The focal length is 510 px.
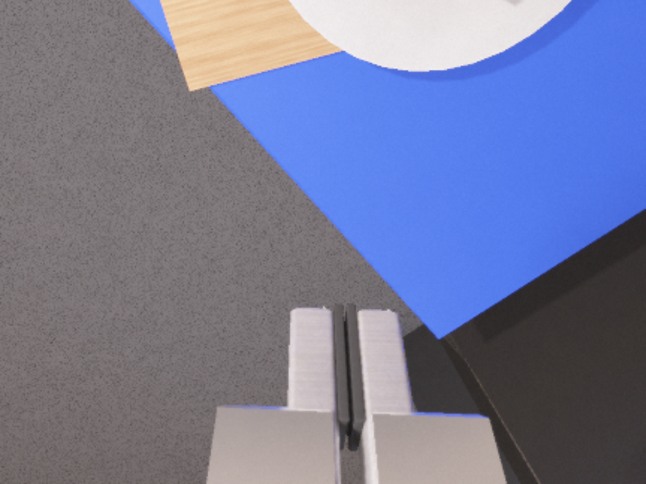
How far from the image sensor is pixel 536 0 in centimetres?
32.0

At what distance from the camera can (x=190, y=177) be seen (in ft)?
4.402

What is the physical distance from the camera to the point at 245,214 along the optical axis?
1.441 m

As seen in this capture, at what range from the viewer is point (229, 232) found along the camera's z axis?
1.462 metres
